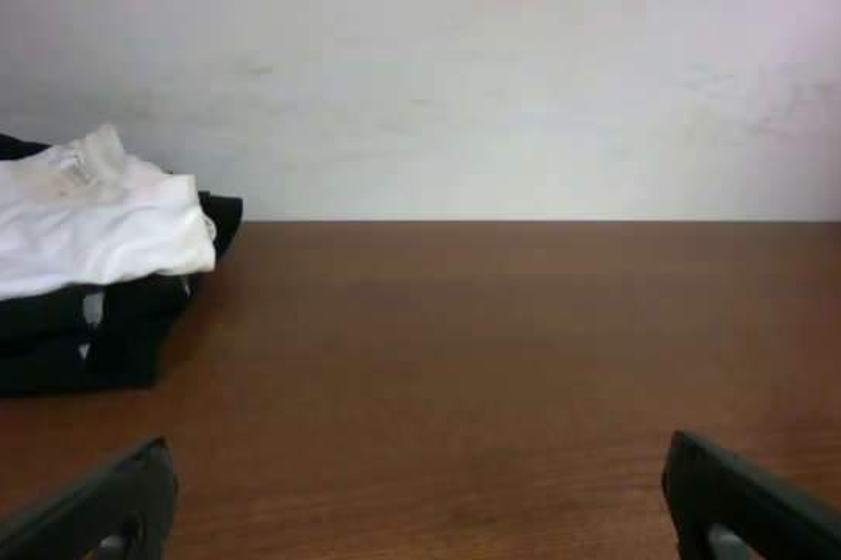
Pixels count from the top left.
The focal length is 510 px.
1. Horizontal alignment with the shirt seen at [50, 234] requires moving which way, left or right?
left
2. Is the gripper going to be short of the shirt seen at [50, 234] even after moving 50 centimetres in the direction it points?
No.
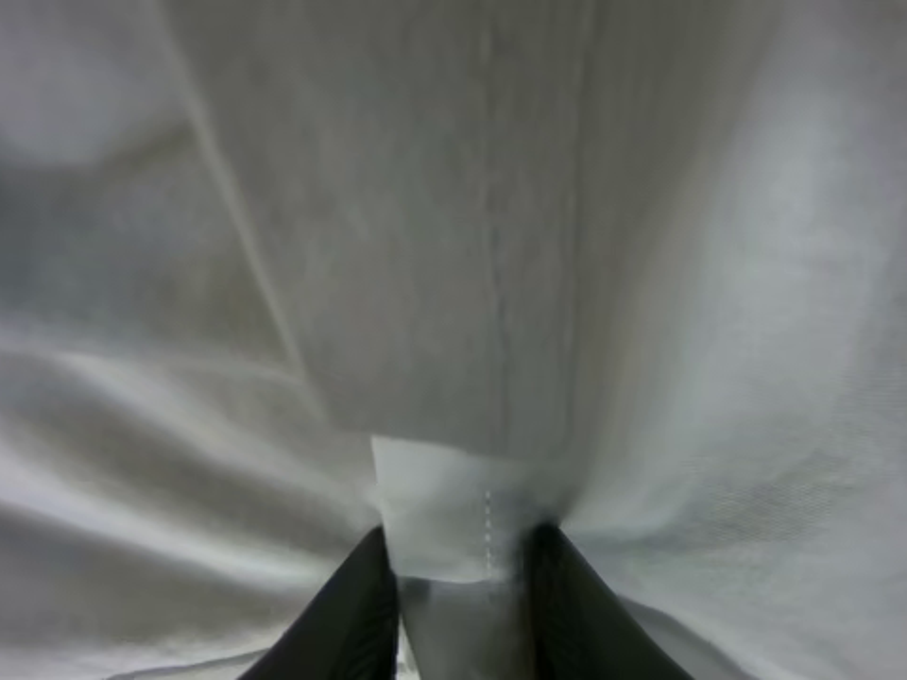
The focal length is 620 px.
3. Horizontal alignment with the white T-shirt seen at [656, 284] requires moving which way, left or right?
right
4. Is the gripper going to be short of the white T-shirt seen at [656, 284] even after moving 4 centimetres in the direction it points?
No.
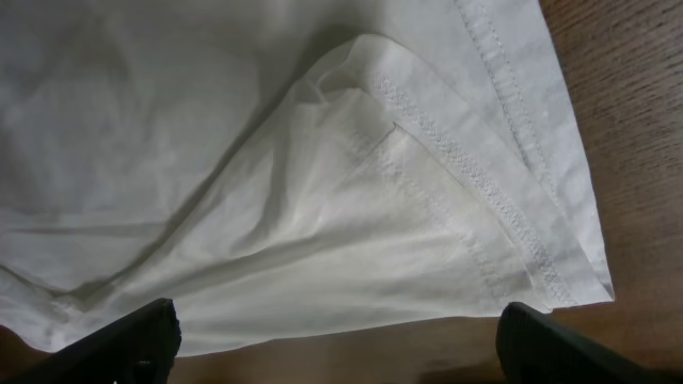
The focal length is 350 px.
5. Horizontal alignment with the white short-sleeved cotton T-shirt seen at [267, 160] requires moving which way, left or right?
left
6. Is the gripper going to be short of the white short-sleeved cotton T-shirt seen at [267, 160] even after moving 6 centimetres in the direction it points?
Yes.
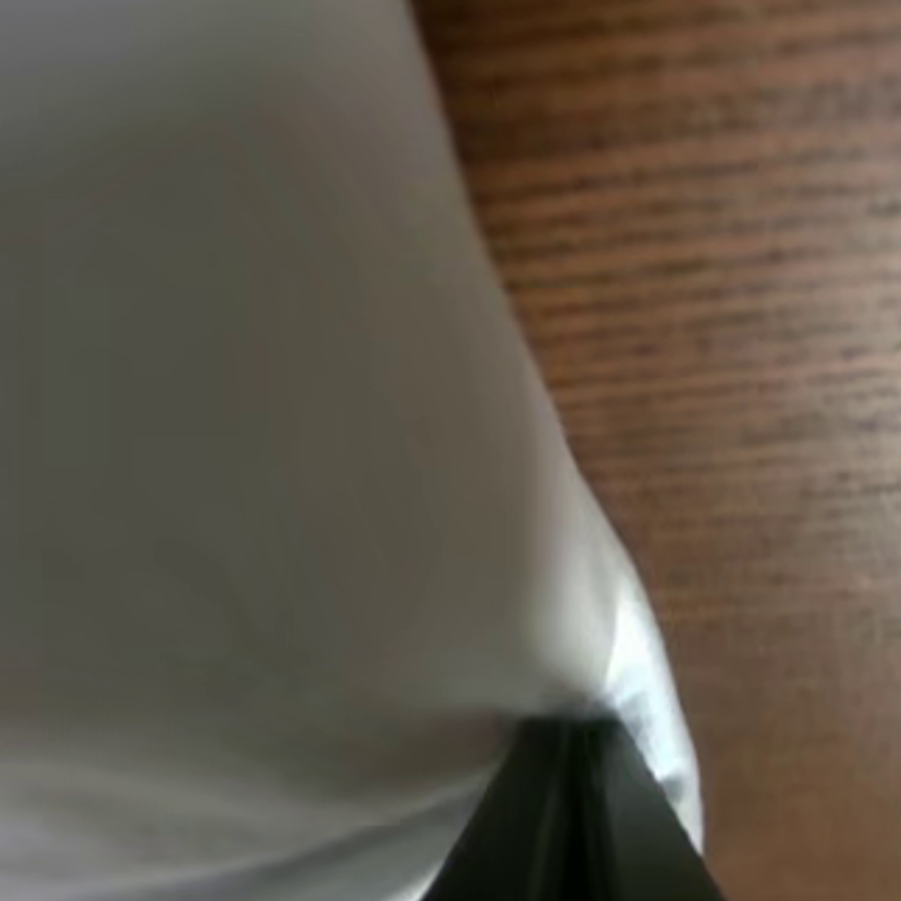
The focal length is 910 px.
7. Horizontal alignment with the white cloth seen at [48, 351] requires moving which way, left or right?
left
